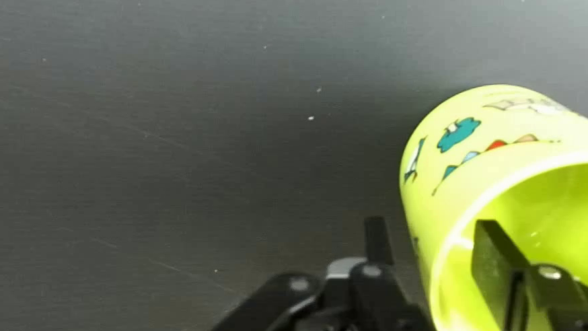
- distance from camera to the spot at column 529, row 91: 7.9 in
- the spot at column 449, row 68 distance from viewpoint: 8.3 in
- farthest of the spot at column 15, row 290 and the spot at column 425, row 194: The spot at column 15, row 290
- sensor-to-spot at column 362, row 68 distance: 8.4 in
